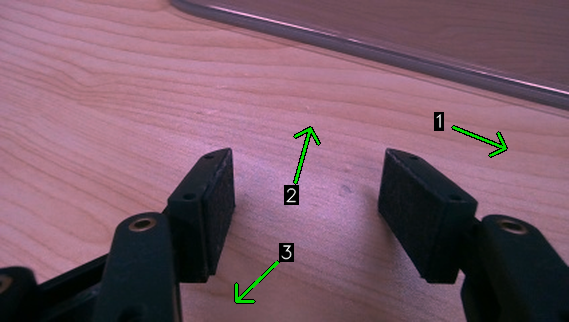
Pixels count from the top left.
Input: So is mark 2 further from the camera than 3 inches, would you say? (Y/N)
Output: Y
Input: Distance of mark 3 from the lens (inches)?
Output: 3.6 inches
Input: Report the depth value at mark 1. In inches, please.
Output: 4.7 inches
